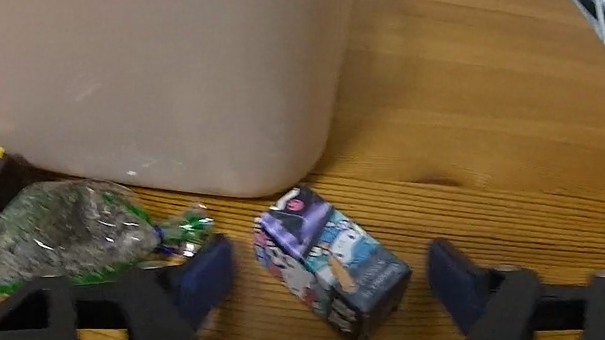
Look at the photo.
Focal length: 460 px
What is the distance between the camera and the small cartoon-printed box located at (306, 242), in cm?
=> Somewhere near 15.0 cm.
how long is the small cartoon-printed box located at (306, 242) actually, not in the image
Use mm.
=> around 55 mm
